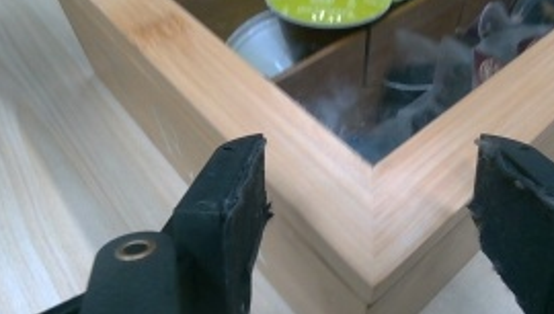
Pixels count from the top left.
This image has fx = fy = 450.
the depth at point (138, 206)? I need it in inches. 8.7
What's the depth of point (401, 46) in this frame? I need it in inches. 7.5
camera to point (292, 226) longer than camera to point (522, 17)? No
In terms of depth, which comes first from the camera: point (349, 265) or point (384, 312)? point (349, 265)
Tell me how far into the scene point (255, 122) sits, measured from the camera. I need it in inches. 5.2
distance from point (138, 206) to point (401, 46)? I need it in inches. 5.6
